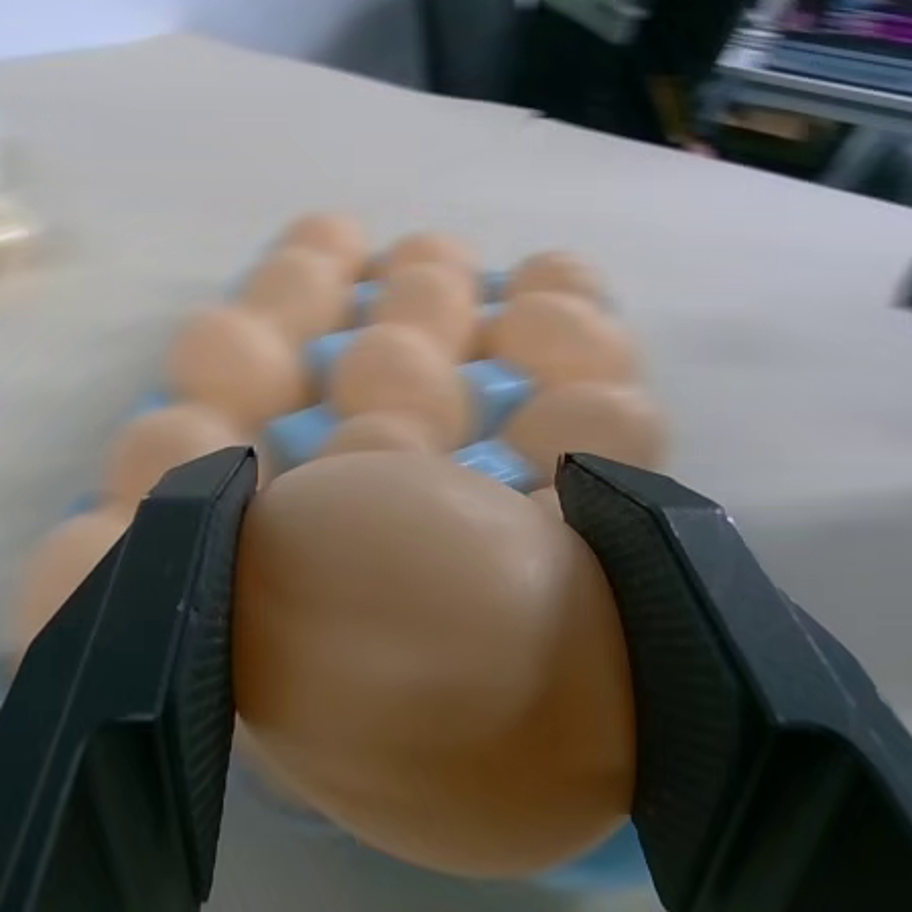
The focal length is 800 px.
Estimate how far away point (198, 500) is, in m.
0.079
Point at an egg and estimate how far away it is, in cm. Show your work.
Position in the image: (391, 368)
Endpoints: (338, 359), (470, 400)
Apparent size = √((470 - 338)² + (400 - 359)²) = 138 px
Real size ≈ 3.9 cm
Depth = focal length × real size / apparent size = 800 × 3.9 / 138 = 22.6 cm
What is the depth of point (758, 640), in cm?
6.4
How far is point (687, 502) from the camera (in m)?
0.077
